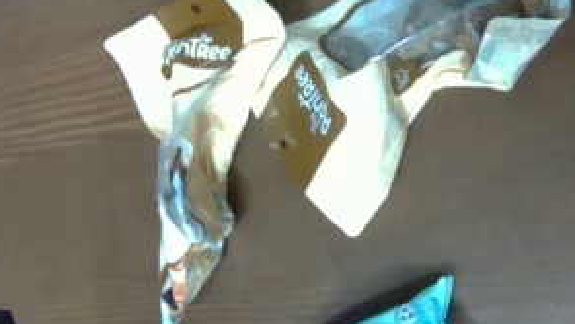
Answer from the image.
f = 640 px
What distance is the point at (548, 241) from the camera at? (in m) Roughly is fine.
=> 0.37 m
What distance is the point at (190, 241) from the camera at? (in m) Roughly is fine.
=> 0.38 m
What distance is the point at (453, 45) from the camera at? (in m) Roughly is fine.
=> 0.37 m
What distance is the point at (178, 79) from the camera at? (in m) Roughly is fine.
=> 0.43 m
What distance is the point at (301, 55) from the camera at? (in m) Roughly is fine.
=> 0.41 m
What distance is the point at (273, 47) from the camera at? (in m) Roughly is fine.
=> 0.41 m
